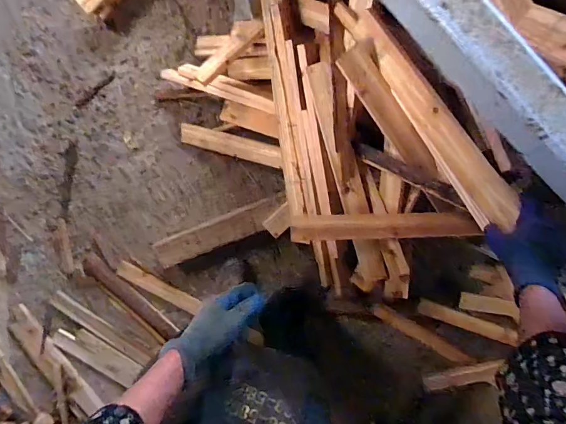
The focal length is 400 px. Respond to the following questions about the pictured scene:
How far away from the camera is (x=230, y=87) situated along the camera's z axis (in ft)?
3.238

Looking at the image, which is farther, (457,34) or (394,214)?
(394,214)

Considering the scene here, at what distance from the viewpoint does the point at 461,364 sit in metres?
0.992

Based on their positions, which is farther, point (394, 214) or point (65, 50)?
point (65, 50)

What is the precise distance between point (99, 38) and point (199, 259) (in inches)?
26.14

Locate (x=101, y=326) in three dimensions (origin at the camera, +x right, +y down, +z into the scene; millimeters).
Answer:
(-533, 336, 1171)

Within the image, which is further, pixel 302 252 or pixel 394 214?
pixel 302 252

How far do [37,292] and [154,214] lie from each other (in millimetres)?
430

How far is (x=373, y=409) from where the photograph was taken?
105.9cm

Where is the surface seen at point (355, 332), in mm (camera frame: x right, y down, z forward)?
(202, 334, 1102)

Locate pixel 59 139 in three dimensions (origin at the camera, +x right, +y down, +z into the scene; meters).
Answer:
(-0.633, -0.206, 1.127)

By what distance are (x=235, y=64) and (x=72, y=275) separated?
76.6 centimetres

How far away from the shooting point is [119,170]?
3.707ft

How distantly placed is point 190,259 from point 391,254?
551mm

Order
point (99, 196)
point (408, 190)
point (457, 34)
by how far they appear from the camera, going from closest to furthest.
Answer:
point (457, 34)
point (408, 190)
point (99, 196)

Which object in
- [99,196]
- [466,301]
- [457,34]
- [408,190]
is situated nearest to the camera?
[457,34]

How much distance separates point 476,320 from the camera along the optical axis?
1002mm

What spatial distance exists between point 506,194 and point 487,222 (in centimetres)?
5.8

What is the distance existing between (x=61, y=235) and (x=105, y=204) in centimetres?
16.7

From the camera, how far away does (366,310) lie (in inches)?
43.30

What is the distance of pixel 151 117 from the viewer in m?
1.119

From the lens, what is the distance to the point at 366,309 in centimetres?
110.0

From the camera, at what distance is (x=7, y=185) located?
1152mm
